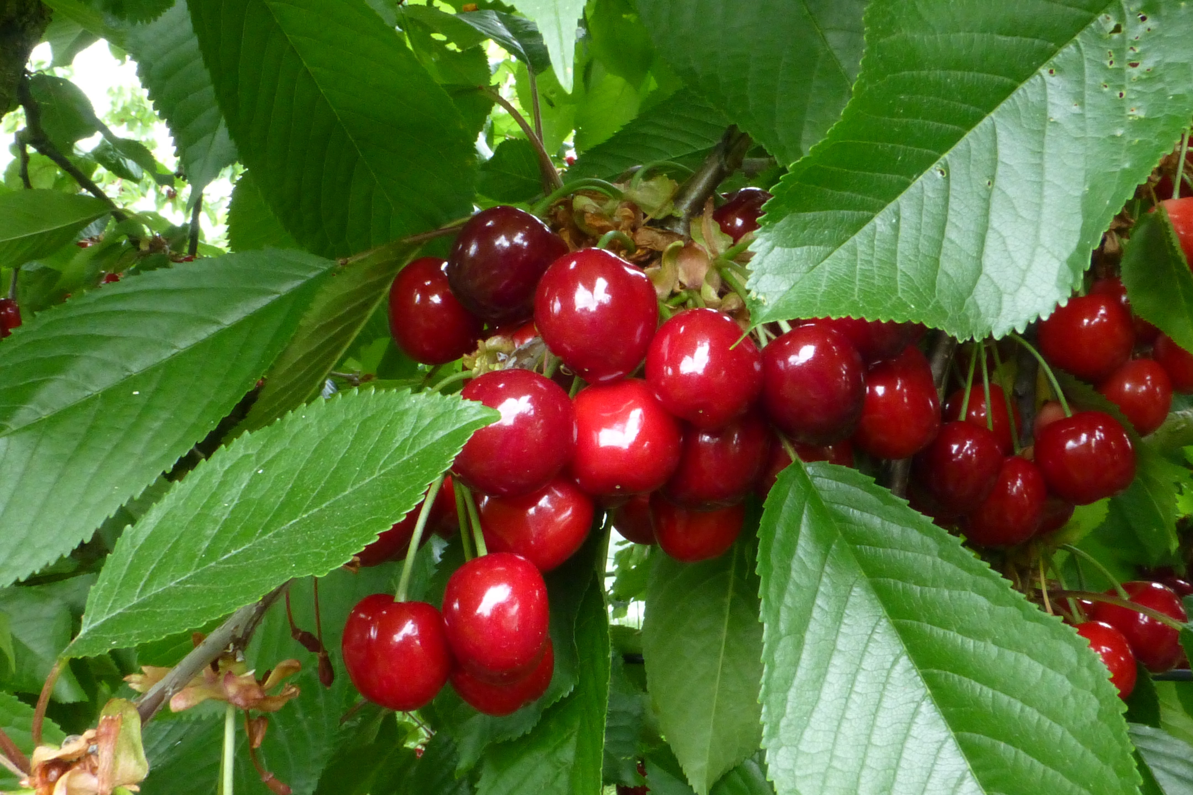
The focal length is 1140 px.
Prompt: I'm curious how wide the dark red cherry at x=597, y=315 is. Report lengths in millimeters. Use a full sentence.
Response: To grasp the dark red cherry at x=597, y=315, the gripper must open about 24 mm.

Prompt: Quick question, how long is the green leaf at x=273, y=513? Report lengths in millimeters. Use a full sentence.
Response: The overall length of the green leaf at x=273, y=513 works out to 79 mm.

Prompt: Estimate the distance from the camera to the dark red cherry at x=597, y=315. Report lengths in millimeters. Use a full sentence.
Response: In camera coordinates, the dark red cherry at x=597, y=315 has a depth of 216 mm.

Prompt: Between the dark red cherry at x=597, y=315 and the green leaf at x=273, y=513, how far is it? Report lengths in millimeters. Use a full sentence.
Response: In the real scene, the green leaf at x=273, y=513 and the dark red cherry at x=597, y=315 are separated by 69 mm, point to point.

